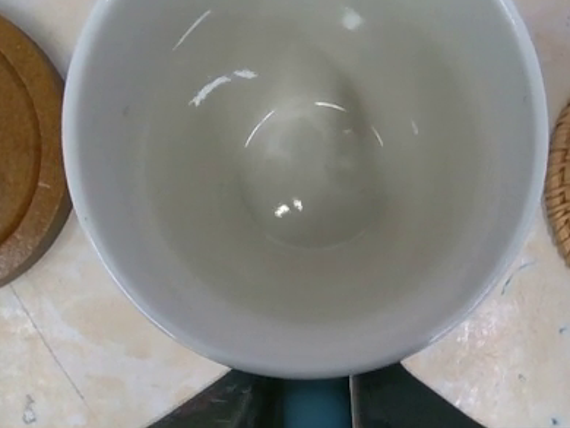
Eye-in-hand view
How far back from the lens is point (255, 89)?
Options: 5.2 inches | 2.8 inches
5.2 inches
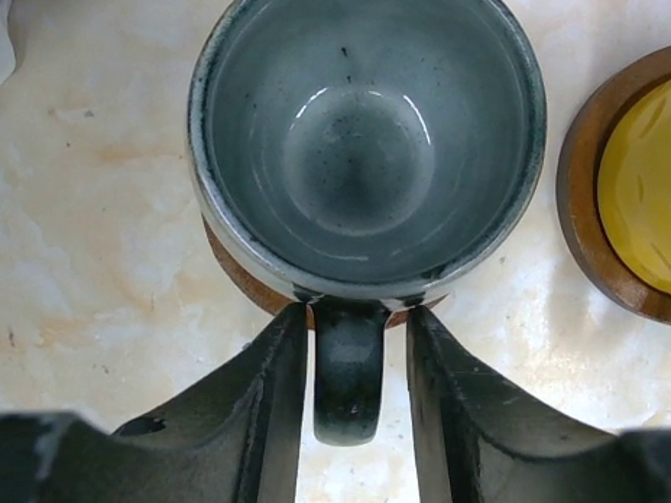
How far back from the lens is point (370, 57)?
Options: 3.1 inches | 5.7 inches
5.7 inches
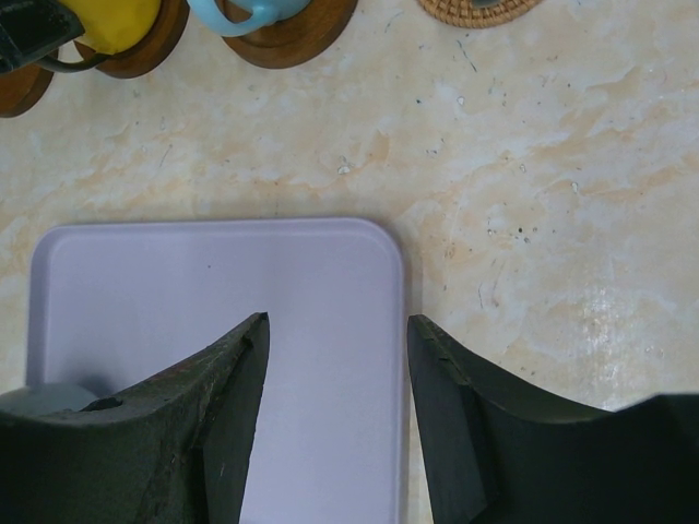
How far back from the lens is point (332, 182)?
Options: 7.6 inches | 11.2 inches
11.2 inches
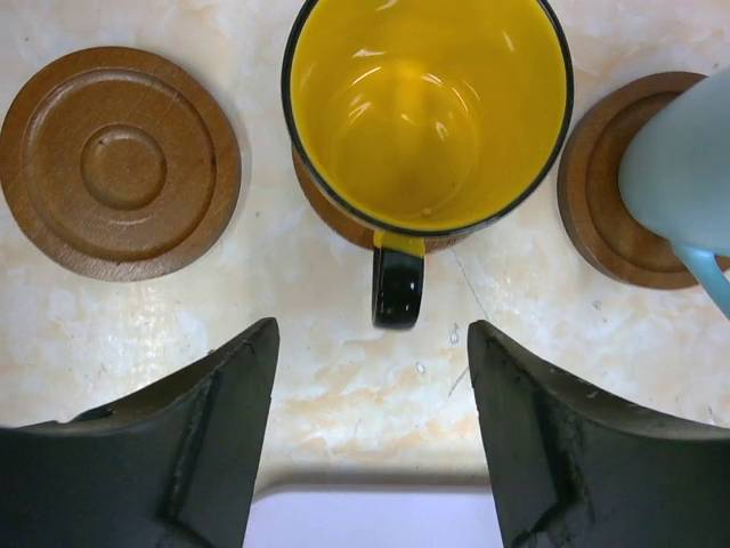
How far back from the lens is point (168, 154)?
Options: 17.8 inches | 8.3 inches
8.3 inches
